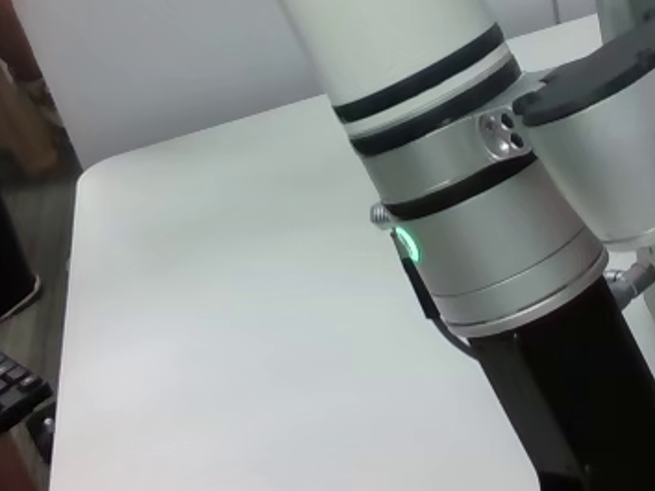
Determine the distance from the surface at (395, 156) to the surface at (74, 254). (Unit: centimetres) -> About 45.5 cm.
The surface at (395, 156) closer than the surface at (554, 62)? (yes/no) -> Yes.
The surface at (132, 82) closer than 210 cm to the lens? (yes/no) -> Yes.
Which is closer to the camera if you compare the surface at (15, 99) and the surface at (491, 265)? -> The surface at (491, 265).
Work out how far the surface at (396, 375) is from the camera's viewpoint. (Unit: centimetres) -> About 56.3 cm.
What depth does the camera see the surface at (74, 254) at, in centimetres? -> About 74.3 cm.
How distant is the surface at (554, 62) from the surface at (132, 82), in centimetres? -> About 31.6 cm.
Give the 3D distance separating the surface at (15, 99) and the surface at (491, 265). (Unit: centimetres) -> About 235.8 cm.
